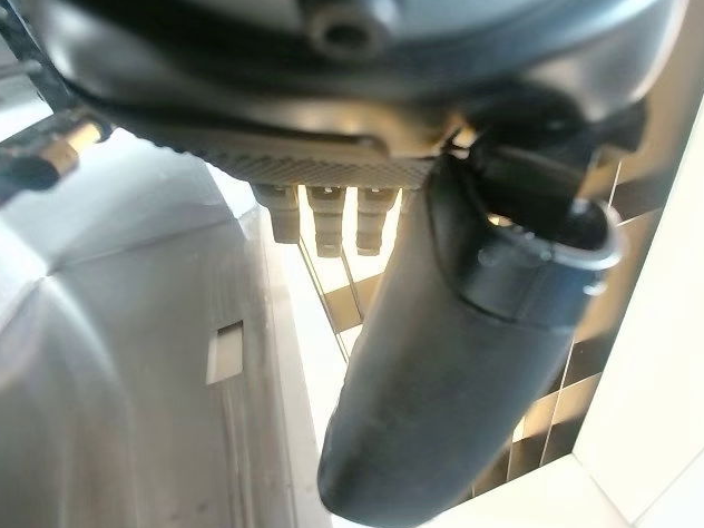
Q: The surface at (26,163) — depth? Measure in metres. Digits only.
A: 0.154
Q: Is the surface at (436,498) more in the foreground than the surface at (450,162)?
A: no
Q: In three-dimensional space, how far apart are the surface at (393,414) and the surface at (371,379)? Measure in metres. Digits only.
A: 0.008
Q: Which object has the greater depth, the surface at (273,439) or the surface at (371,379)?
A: surface at (273,439)
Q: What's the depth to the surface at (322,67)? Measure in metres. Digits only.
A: 0.048
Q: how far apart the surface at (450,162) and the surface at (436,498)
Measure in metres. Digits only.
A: 0.070
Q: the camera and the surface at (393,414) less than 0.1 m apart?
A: yes
